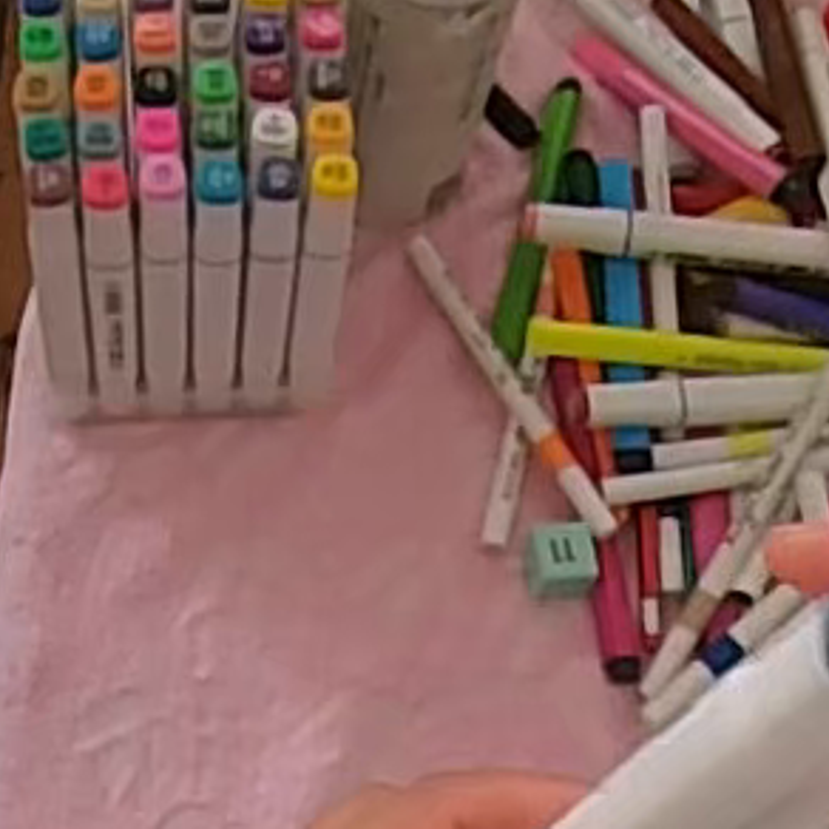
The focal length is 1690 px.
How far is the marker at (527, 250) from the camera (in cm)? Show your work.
Edges: (568, 78), (505, 352)
Physical size parallel to the image plane ≈ 11.0 cm
Size in pixels = √((568 - 505)² + (352 - 78)²) = 281 px
Depth = focal length × physical size / size in pixels = 1690 × 11.0 / 281 = 66.2 cm
